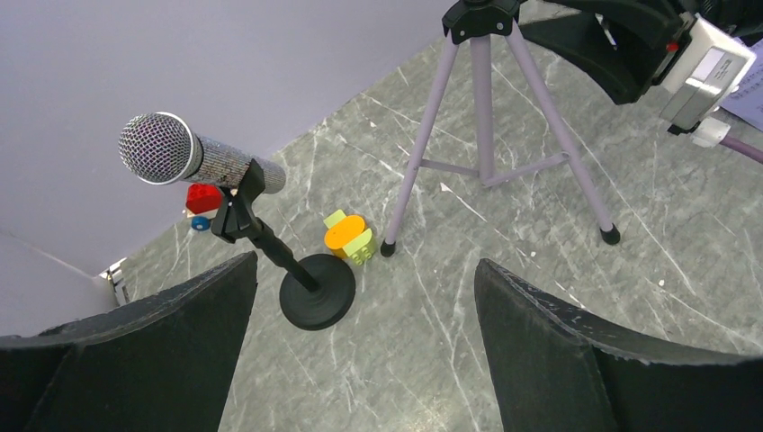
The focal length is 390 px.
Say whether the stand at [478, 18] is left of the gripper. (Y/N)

N

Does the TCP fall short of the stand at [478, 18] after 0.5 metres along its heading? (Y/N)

N

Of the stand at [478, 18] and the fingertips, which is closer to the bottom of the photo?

the fingertips

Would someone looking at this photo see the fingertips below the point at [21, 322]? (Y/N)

N

